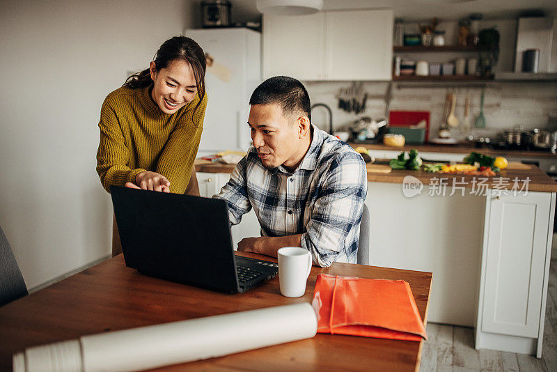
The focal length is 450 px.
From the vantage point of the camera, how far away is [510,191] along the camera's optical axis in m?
2.19

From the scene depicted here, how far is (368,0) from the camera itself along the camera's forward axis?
4180 mm

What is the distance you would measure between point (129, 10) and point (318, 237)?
127 inches

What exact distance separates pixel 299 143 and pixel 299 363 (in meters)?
0.81

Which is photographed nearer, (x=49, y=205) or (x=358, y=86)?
(x=49, y=205)

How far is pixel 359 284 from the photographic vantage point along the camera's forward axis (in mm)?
1064

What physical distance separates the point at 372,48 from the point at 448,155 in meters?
1.30

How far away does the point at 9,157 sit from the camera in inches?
108

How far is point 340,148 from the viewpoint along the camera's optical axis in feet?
4.93

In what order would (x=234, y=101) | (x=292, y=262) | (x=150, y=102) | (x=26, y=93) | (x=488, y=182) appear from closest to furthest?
(x=292, y=262) → (x=150, y=102) → (x=488, y=182) → (x=26, y=93) → (x=234, y=101)

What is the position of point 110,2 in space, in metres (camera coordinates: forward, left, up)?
(3.53, 1.31, 1.43)

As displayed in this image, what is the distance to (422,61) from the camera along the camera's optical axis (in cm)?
461

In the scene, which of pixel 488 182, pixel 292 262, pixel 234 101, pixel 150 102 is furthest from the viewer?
pixel 234 101

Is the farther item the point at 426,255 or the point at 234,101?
the point at 234,101

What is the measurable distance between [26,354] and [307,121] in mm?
1008

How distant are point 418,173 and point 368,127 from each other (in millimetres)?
2032

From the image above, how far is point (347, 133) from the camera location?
15.3 feet

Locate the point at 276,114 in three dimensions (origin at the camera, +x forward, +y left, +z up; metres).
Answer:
(1.36, 0.01, 0.21)

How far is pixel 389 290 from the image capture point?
3.41ft

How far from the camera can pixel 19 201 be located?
2.85 metres

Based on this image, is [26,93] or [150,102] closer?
[150,102]

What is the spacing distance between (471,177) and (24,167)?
265 cm

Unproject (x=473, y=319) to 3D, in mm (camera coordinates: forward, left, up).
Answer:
(2479, -1068, -732)
